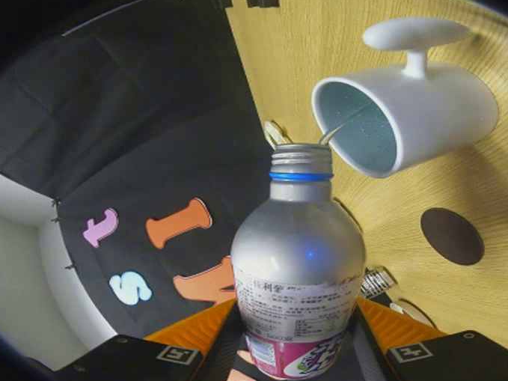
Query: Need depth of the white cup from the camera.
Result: 2.9 inches.
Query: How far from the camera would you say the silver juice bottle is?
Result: 3.6 inches.
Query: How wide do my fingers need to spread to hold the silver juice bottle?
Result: 2.3 inches.
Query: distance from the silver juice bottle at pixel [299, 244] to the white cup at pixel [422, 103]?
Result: 3.1 inches.
